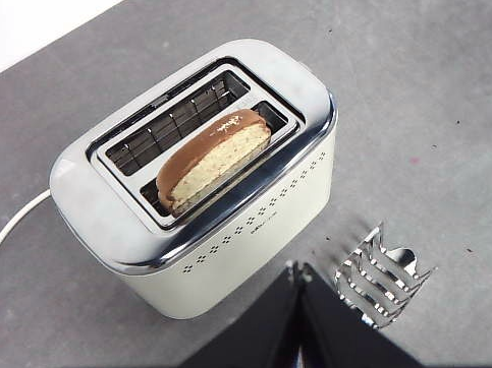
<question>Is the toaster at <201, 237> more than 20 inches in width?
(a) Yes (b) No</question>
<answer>b</answer>
